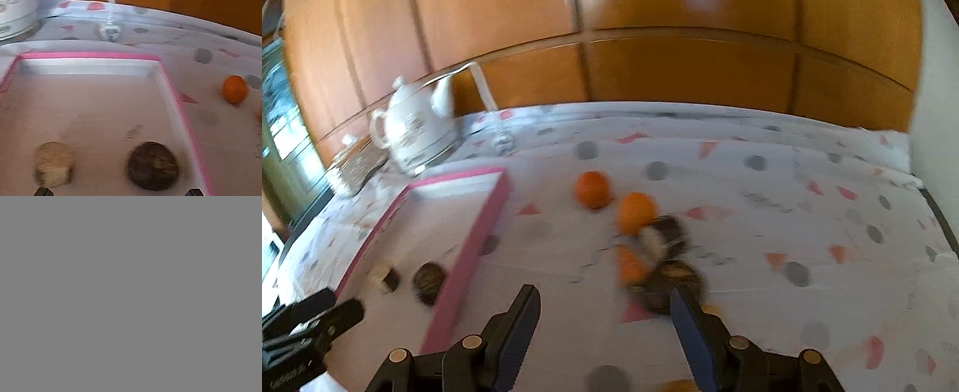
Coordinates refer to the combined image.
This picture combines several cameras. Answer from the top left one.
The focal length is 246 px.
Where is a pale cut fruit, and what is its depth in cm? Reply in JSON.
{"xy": [55, 163], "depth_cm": 17.9}
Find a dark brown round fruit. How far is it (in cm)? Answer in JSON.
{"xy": [152, 166], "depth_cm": 18.5}
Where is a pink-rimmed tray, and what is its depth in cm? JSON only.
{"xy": [168, 89], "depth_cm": 26.3}
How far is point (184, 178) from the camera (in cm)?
20.4
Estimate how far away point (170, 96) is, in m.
0.256
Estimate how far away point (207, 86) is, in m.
0.328
